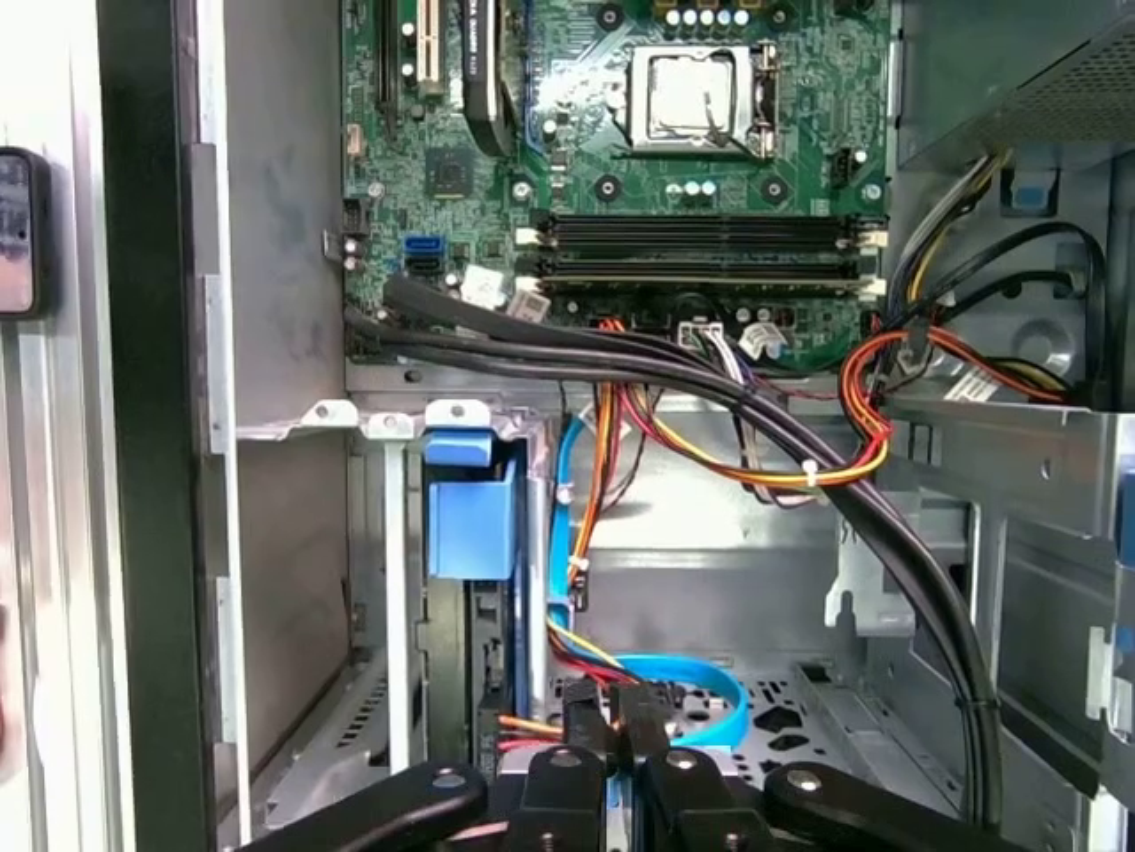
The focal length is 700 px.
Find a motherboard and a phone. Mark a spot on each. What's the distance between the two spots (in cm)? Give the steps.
Motherboard: pixel (657, 164), depth ~ 31.3 cm
Phone: pixel (22, 256), depth ~ 32.7 cm
Gap across the image ~ 29.9 cm
Depth gap = 32.7 - 31.3 = 1.4 cm
Distance = sqrt(gap across the image**2 + depth gap**2) = sqrt(29.9**2 + 1.4**2) = 29.9 cm
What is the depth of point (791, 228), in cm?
30.8
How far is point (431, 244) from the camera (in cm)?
30.9
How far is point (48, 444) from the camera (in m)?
0.35
